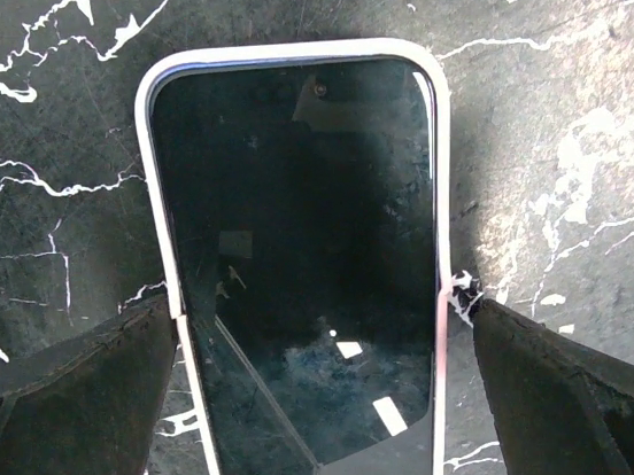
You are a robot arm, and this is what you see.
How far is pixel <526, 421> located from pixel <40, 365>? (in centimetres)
About 10.1 cm.

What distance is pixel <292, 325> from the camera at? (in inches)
About 5.6 in.

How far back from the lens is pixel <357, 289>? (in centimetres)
About 13.9 cm.

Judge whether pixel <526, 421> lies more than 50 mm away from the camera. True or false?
True.

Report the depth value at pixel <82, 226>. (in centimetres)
About 14.3 cm.

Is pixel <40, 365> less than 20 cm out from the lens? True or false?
True.

